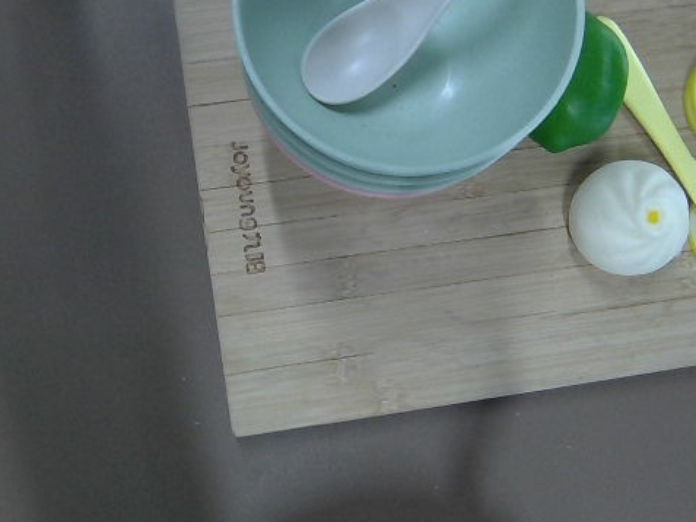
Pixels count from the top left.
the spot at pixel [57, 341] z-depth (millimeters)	356
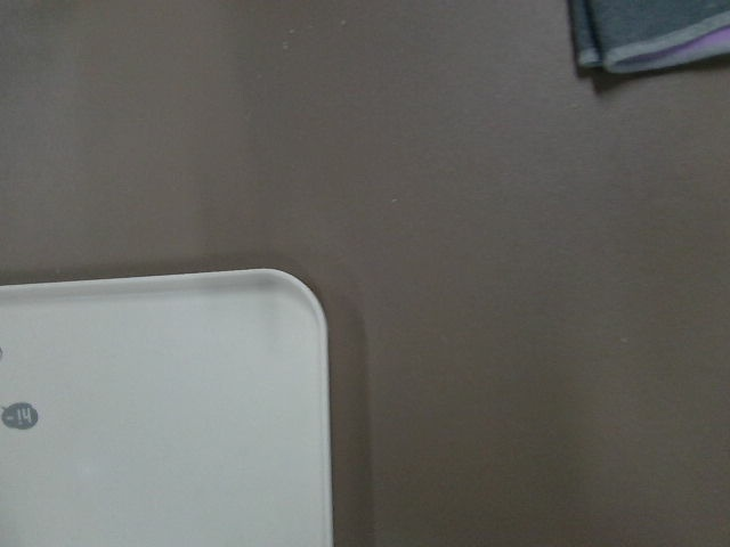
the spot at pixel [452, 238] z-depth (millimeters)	218
